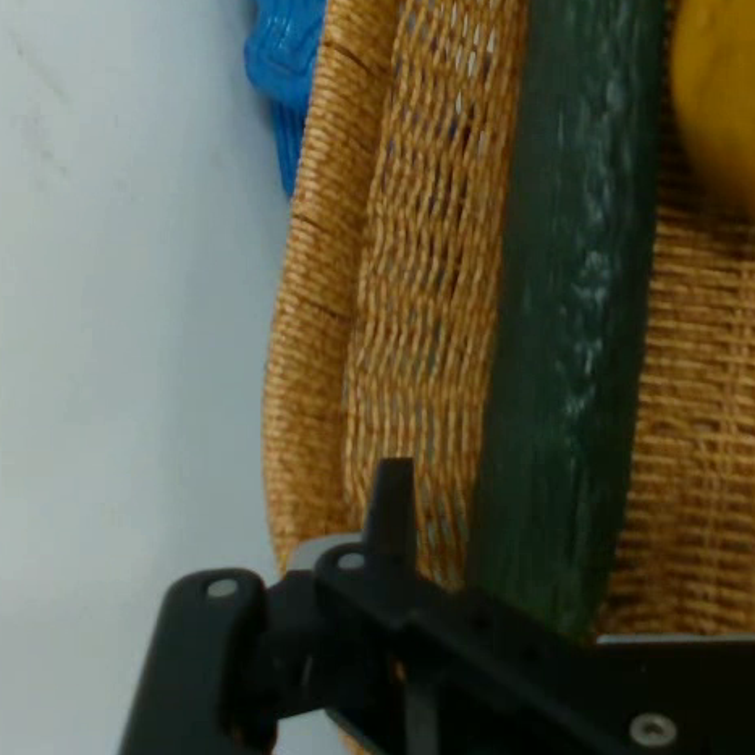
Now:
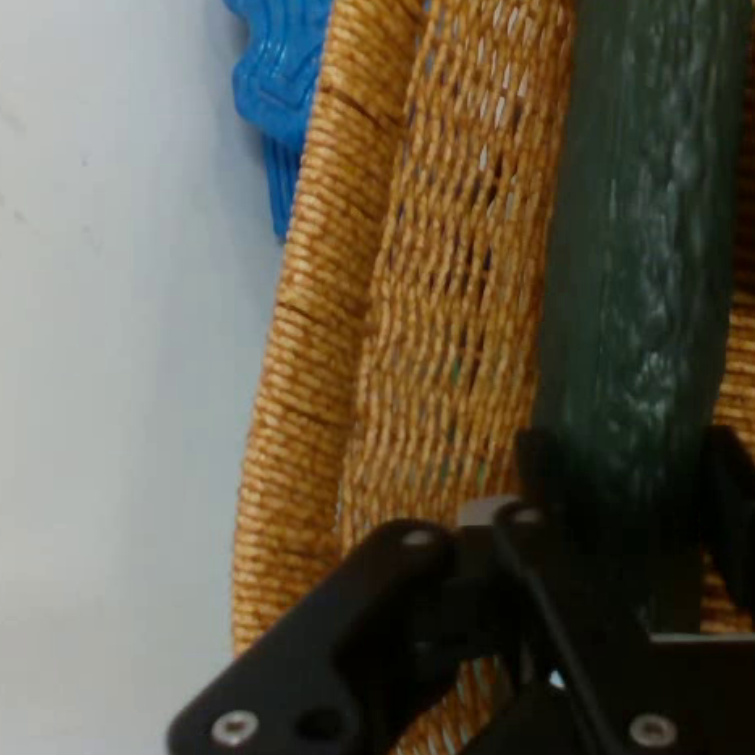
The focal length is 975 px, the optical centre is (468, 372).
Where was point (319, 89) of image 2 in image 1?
[322, 46]
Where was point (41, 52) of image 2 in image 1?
[78, 28]
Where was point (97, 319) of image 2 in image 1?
[133, 261]
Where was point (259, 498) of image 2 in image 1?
[281, 371]
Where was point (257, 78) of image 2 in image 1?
[266, 49]
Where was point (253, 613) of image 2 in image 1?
[278, 460]
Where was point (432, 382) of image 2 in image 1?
[419, 287]
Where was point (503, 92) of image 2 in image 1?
[474, 48]
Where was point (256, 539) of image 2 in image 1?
[279, 402]
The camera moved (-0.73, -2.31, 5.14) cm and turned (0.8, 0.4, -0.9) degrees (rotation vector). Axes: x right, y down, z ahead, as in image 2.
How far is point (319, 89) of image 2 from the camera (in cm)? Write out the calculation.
In image 1: (322, 46)
Lens distortion: small
Corrected for the turn = (322, 46) rotated by (-0.8, -0.4, 0.9) degrees = (321, 58)
Shift in y = 58 − 89 = -31 px
Pixels from centre = 58 − 372 = -314 px
Depth = (focal length × move down − pixels from centre × move ahead) ÷ shift = (975 × (-2.31) − (-314) × 5.14) ÷ (-31) = (-2252.25 − (-1613.96)) ÷ (-31) = -638.29 ÷ (-31) = 20.6 cm
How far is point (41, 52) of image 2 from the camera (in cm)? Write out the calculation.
In image 1: (78, 28)
Lens distortion: small
Corrected for the turn = (78, 28) rotated by (-0.8, -0.4, 0.9) degrees = (77, 36)
Shift in x = 77 − 41 = 36 px
Pixels from centre = 77 − 468 = -391 px
Depth = (focal length × move right − pixels from centre × move ahead) ÷ shift = (975 × (-0.73) − (-391) × 5.14) ÷ 36 = (-711.75 − (-2009.74)) ÷ 36 = 1297.99 ÷ 36 = 36.1 cm
